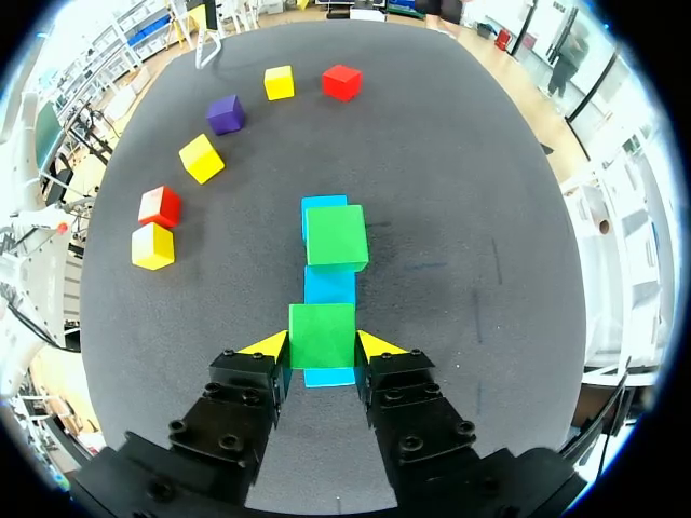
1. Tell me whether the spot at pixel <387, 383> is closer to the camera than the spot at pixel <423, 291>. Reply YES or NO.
YES
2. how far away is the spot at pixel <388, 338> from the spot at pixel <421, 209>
Roughly 4.2 inches in a straight line.
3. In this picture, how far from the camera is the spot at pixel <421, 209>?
Estimated at 7.0 inches.
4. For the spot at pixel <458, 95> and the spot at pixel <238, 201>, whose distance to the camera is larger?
The spot at pixel <458, 95>, I'd say.
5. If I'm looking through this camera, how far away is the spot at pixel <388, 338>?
6.0 inches, roughly.
